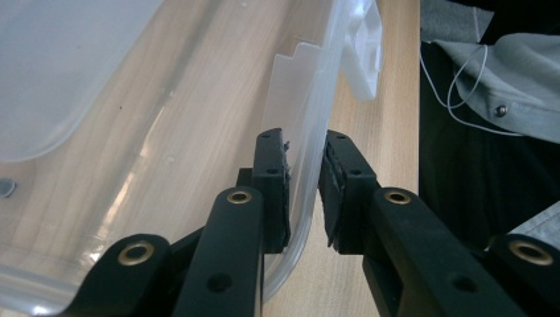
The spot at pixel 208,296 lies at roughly 4.8 cm from the camera.
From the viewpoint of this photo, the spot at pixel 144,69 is 21.0 cm away.
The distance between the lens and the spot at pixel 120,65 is 20.8 cm.
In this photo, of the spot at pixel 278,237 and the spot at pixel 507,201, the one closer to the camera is the spot at pixel 278,237.
